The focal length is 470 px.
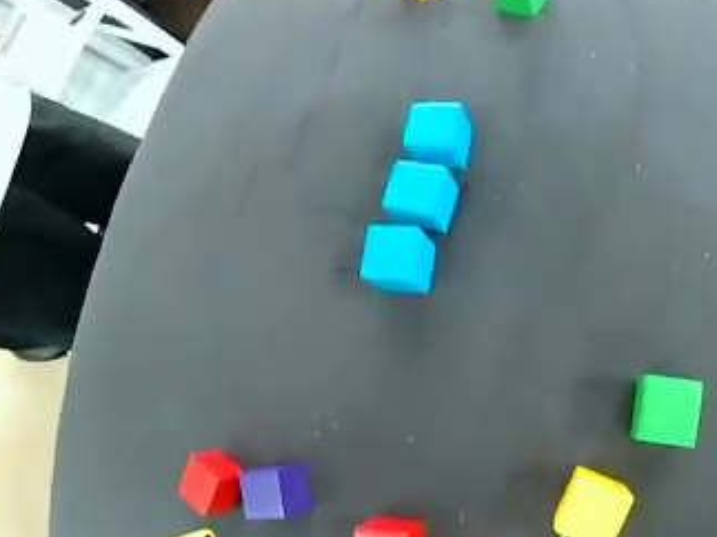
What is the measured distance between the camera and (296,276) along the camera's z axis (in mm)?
309

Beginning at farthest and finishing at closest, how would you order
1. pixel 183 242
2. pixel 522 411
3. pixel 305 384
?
pixel 183 242, pixel 305 384, pixel 522 411

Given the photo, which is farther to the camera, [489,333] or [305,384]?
[305,384]

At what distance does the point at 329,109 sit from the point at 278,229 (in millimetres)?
99

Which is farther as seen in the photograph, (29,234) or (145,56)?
(145,56)

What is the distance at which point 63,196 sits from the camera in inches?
23.20

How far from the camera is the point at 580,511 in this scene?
171 mm

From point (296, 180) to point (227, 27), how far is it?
0.24 metres

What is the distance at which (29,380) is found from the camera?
1816 mm

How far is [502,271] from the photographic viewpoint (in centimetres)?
25.0

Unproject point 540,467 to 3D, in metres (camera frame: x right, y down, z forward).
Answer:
(0.094, 0.099, 0.211)

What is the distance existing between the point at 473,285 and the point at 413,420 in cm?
8.3

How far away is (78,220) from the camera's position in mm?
631

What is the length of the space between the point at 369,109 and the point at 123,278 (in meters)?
0.26

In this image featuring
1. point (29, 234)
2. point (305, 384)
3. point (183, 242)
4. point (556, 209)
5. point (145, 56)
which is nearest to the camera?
point (556, 209)

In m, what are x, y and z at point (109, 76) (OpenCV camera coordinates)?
(-1.115, -0.932, 1.796)

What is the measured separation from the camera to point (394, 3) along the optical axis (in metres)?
0.35

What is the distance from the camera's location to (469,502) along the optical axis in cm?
22.1

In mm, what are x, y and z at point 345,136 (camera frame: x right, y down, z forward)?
(-10, -95, 325)

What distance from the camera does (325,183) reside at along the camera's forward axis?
320 mm

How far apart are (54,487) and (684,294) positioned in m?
0.58

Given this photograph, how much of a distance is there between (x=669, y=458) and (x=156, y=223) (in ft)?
1.38
